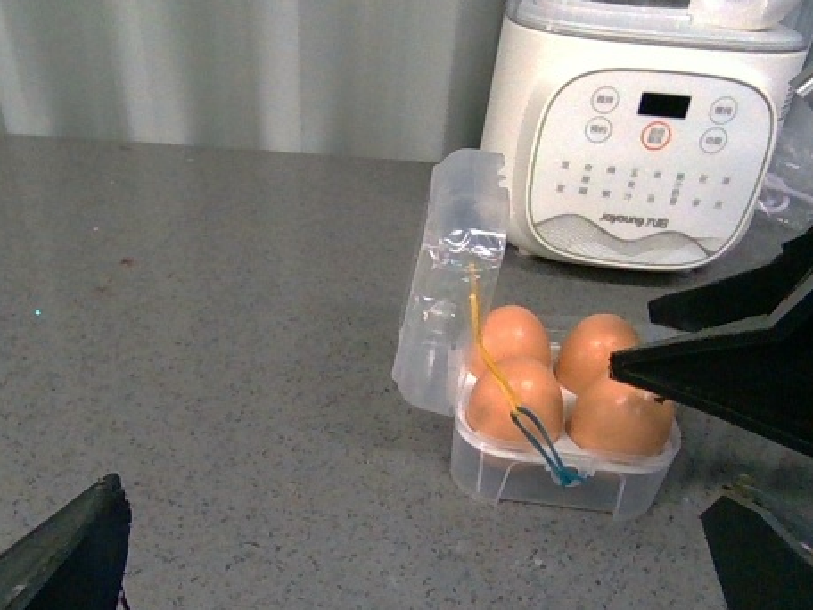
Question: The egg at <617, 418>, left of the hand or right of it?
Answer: Right.

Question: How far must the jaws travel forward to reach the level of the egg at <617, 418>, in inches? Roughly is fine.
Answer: About 7 inches.

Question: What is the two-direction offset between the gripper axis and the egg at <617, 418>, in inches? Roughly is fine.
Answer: 4 inches to the right, 4 inches down.

